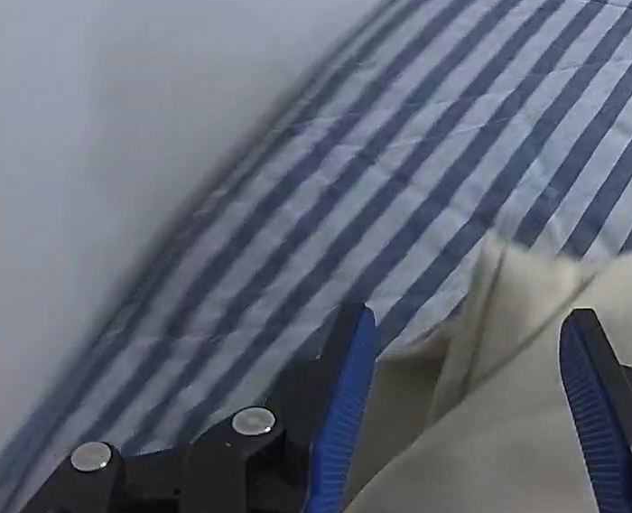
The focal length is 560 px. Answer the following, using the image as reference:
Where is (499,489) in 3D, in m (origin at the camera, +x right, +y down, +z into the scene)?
(0.060, 0.085, 0.179)

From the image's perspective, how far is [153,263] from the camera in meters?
0.317

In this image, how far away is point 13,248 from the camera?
0.280 meters

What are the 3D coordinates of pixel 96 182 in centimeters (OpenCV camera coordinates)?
(-12.4, -3.6, 29.3)

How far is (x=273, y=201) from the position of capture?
0.972 feet

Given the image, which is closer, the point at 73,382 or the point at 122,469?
the point at 122,469

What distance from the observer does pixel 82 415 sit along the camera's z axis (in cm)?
29.0

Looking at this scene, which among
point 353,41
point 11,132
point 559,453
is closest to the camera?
point 559,453

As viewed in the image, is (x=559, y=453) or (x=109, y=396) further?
(x=109, y=396)

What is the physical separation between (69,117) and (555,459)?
0.873 ft

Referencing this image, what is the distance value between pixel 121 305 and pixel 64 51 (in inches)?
5.88

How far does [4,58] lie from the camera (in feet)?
0.728

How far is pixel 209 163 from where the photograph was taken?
33.5cm

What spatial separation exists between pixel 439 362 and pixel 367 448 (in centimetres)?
5.0

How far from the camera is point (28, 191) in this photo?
269mm

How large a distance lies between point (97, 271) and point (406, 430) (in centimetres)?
20.5

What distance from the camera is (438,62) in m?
0.294

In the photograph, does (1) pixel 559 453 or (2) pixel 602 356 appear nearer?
(2) pixel 602 356

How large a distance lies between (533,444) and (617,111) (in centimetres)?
17.2

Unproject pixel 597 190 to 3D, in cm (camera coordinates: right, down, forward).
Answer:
(13.0, -2.9, 23.4)

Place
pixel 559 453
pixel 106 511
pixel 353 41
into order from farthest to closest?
pixel 353 41 → pixel 559 453 → pixel 106 511

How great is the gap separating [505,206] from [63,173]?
22.9 cm

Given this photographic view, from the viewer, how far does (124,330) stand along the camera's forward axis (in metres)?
0.301
